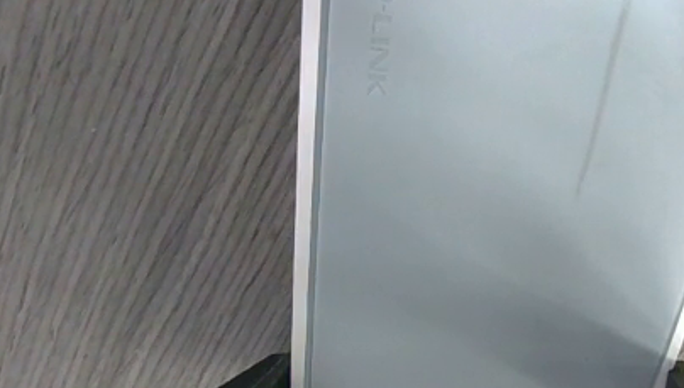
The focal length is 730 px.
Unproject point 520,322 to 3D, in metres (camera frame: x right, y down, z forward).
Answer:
(0.031, 0.022, 0.122)

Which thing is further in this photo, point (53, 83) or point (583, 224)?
point (53, 83)

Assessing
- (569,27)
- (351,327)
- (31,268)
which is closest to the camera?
(569,27)

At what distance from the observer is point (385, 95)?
10.8 cm

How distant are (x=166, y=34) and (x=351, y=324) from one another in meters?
0.056

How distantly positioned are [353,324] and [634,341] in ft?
0.164

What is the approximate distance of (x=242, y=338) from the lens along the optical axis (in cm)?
15.3

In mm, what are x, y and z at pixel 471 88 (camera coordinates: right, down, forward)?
(19, -15, 107)

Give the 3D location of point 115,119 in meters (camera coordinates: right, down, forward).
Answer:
(-0.037, -0.012, 0.136)

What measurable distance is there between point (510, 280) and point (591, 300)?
0.015 m

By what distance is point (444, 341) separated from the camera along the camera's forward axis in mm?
125

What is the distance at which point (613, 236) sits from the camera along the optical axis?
0.114 meters

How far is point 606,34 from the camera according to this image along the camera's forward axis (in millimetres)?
102

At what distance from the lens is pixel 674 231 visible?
113mm

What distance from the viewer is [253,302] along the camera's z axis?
15.0 centimetres

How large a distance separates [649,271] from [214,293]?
0.083 metres

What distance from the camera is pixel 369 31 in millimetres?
105

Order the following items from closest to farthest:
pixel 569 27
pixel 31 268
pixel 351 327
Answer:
1. pixel 569 27
2. pixel 351 327
3. pixel 31 268

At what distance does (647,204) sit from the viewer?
0.111m

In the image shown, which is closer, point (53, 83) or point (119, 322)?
point (53, 83)

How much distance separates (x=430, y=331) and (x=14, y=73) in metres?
0.080
